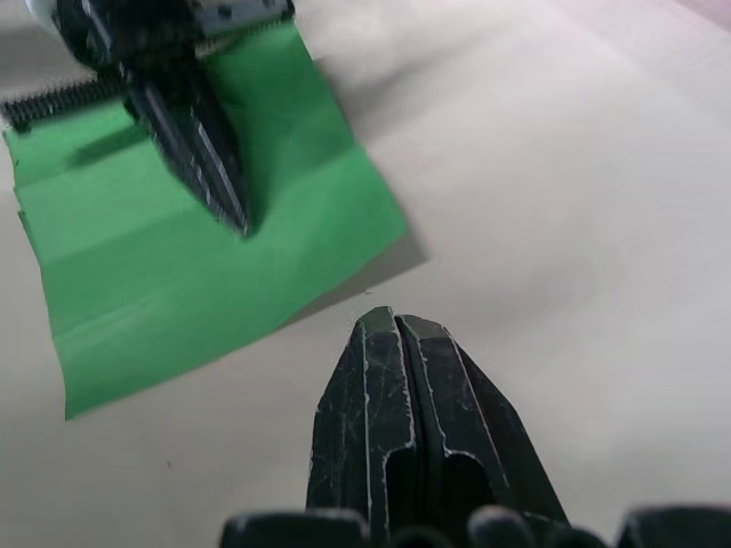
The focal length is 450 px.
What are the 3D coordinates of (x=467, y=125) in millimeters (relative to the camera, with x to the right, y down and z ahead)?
(45, -64, 196)

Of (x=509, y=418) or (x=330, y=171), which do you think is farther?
(x=330, y=171)

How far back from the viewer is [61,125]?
182 millimetres

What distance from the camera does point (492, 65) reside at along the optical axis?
0.211m

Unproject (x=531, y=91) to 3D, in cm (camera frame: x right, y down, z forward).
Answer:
(7.5, -8.2, 20.2)

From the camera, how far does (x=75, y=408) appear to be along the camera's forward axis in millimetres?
135

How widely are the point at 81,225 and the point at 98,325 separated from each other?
45 mm

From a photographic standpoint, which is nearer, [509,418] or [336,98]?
[509,418]

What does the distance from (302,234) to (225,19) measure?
0.281ft

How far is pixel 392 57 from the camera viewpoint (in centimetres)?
21.6

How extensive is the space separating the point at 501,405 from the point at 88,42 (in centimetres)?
17.0

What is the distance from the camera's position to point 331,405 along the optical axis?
0.069 metres

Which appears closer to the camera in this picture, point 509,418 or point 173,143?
point 509,418

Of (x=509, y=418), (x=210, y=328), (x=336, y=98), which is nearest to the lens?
(x=509, y=418)

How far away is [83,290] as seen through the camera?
15.6 centimetres

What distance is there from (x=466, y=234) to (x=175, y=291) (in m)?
0.108

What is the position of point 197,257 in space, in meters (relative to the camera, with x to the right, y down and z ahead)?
(-0.062, -0.005, 0.164)

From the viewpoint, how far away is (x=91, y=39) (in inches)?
5.78

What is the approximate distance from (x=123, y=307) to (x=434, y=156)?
0.434 feet

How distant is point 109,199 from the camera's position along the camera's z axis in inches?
6.88

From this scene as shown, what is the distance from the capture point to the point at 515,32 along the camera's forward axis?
219 millimetres

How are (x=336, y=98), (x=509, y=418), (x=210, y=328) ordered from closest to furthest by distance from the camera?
(x=509, y=418) < (x=210, y=328) < (x=336, y=98)
